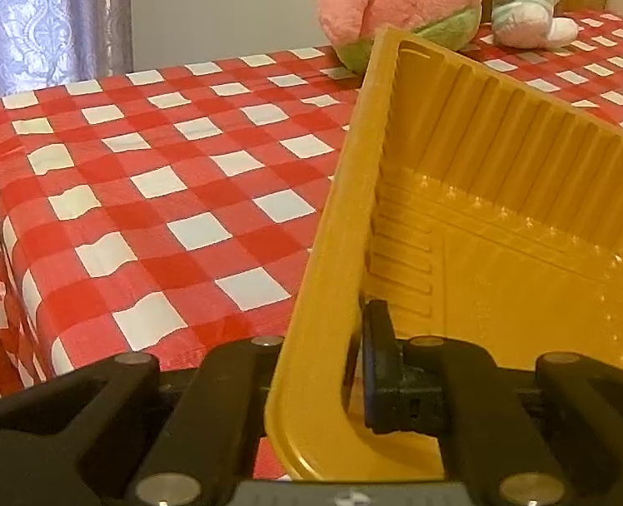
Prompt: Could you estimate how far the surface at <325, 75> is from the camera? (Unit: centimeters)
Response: 53.2

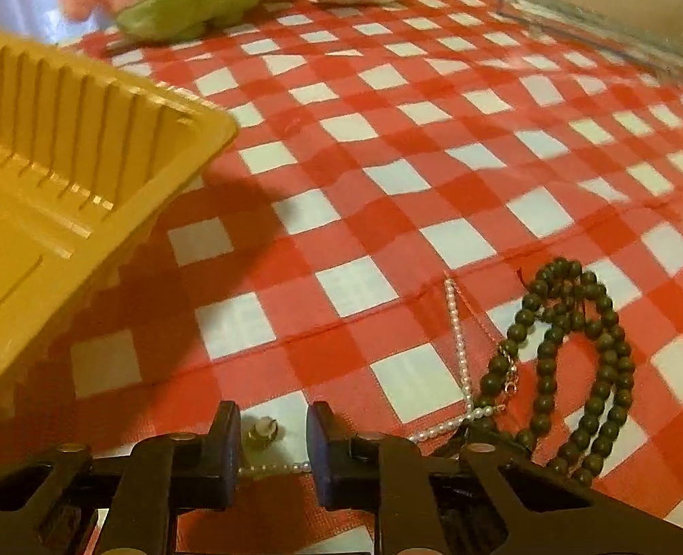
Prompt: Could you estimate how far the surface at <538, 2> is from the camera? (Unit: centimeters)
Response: 43.7

